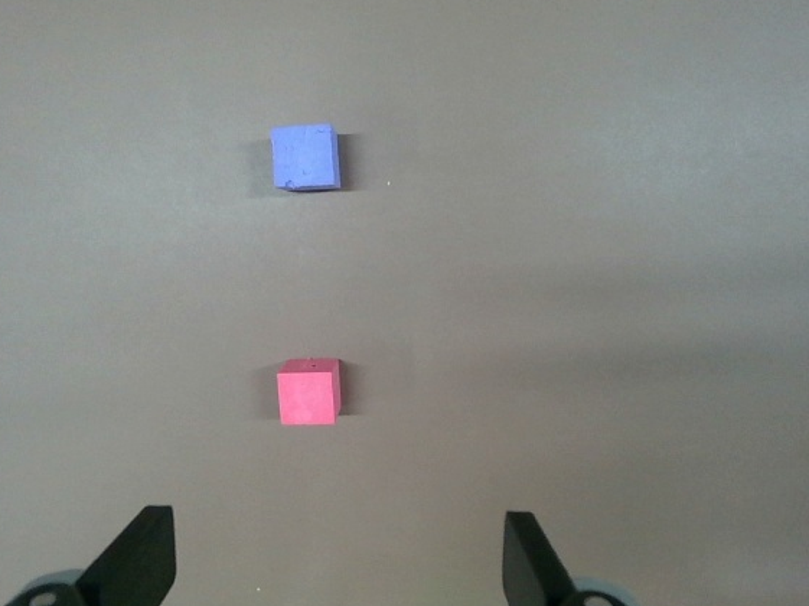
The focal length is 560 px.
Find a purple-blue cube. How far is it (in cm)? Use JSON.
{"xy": [306, 160], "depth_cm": 55.7}
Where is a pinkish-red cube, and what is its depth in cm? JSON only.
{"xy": [309, 394], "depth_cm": 60.1}
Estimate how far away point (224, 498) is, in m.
0.693
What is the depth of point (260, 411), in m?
0.669
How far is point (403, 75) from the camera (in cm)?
59.0
